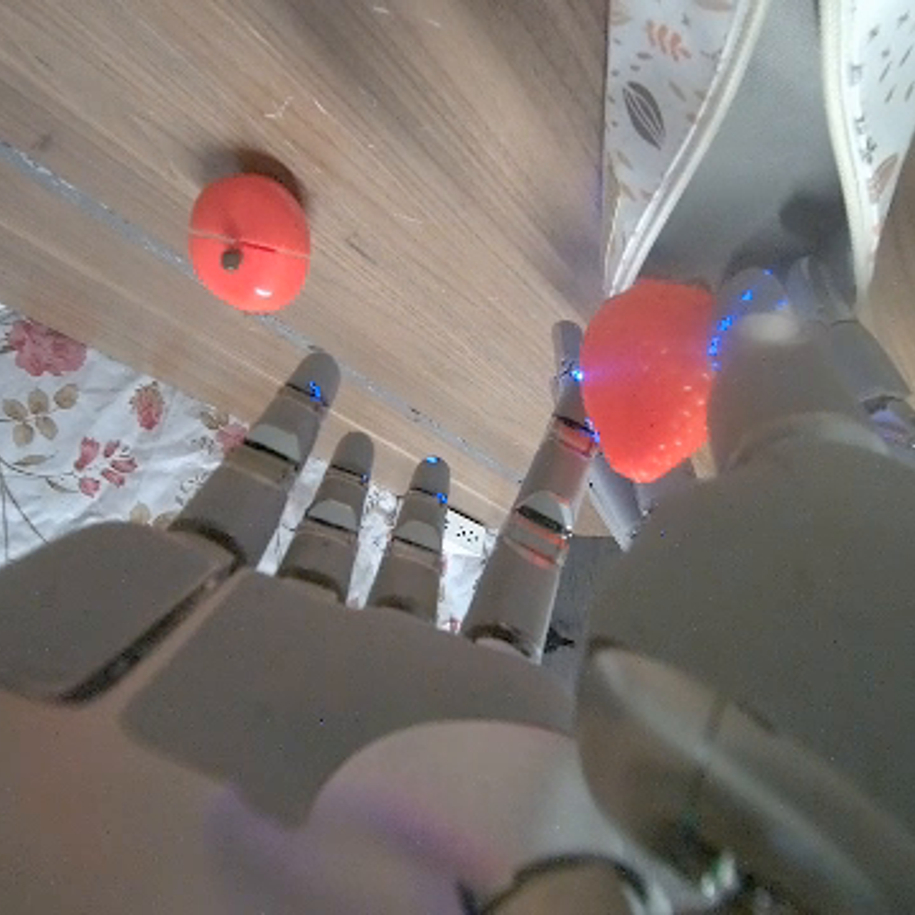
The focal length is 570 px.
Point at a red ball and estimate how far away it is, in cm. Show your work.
Position in the image: (252, 240)
Opposite edges: (189, 244), (308, 244)
Apparent span = 308 - 189 = 119 px
Physical span: about 5.4 cm
Depth = focal length * physical span / apparent span = 570 * 5.4 / 119 = 25.9 cm
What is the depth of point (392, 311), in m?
0.367
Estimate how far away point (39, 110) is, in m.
0.271
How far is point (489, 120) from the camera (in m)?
0.220
